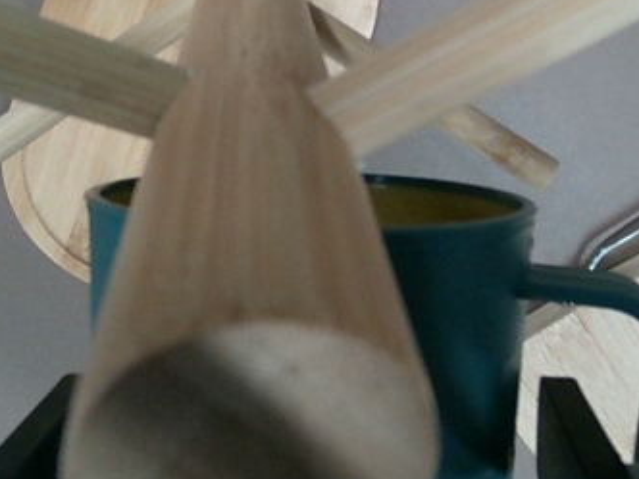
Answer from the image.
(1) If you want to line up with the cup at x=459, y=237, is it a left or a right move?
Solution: Right.
